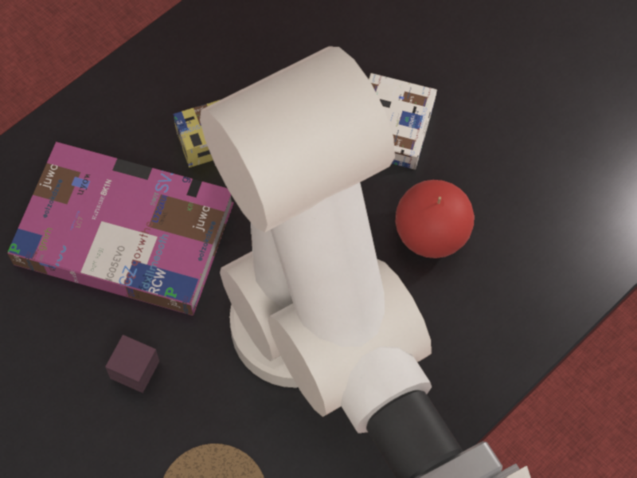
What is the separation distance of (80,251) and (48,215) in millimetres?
51

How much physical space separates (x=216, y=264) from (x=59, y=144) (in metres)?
0.198

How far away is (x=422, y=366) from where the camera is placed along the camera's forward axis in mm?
1151

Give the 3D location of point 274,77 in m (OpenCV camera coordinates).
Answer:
(-0.030, -0.108, 0.813)

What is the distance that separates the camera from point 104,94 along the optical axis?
1.269 m

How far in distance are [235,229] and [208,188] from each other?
0.164ft

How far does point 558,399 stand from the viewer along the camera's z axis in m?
2.117

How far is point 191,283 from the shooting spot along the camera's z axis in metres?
1.150

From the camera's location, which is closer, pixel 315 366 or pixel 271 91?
pixel 271 91

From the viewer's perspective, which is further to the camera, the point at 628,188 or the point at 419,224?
the point at 628,188

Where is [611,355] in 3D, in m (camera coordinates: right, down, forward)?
(0.520, 0.207, 2.154)

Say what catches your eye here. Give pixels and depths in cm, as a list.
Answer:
- book [123, 228]: 117.3 cm

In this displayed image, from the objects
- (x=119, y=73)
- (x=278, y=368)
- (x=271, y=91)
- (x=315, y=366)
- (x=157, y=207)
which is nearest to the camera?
(x=271, y=91)

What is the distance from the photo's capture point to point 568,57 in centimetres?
130.0

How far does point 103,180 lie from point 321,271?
0.389m

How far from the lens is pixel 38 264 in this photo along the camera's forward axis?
1.162 m

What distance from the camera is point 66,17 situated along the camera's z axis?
242.9 cm

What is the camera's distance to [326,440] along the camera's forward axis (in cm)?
111.8
